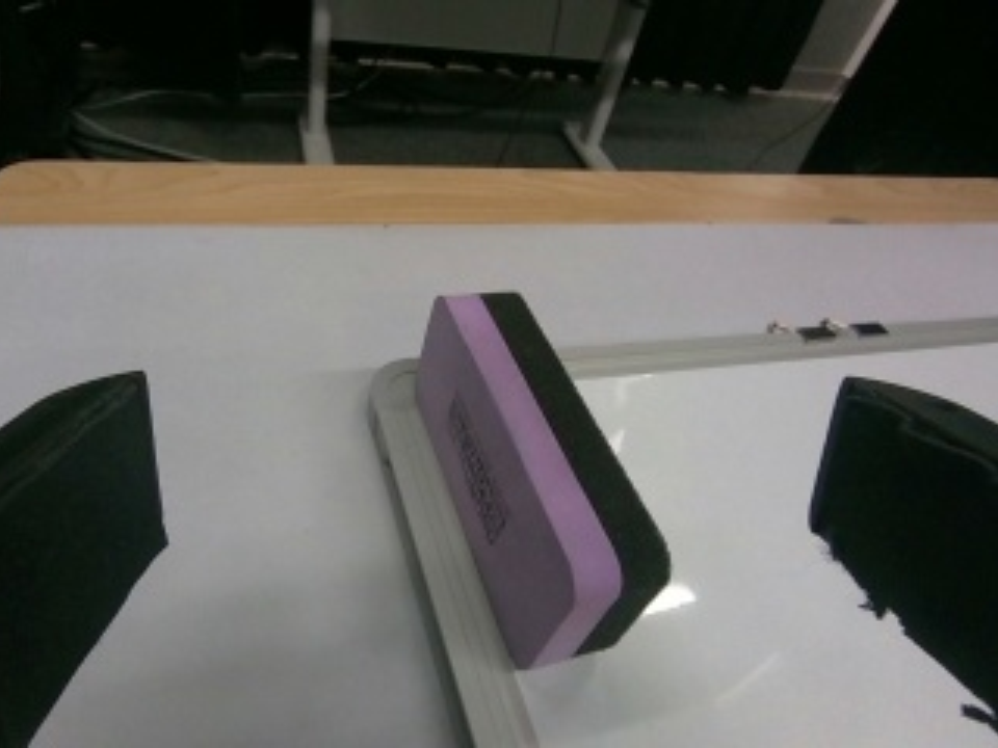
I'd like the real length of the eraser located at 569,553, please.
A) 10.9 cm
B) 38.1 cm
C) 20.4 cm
A)
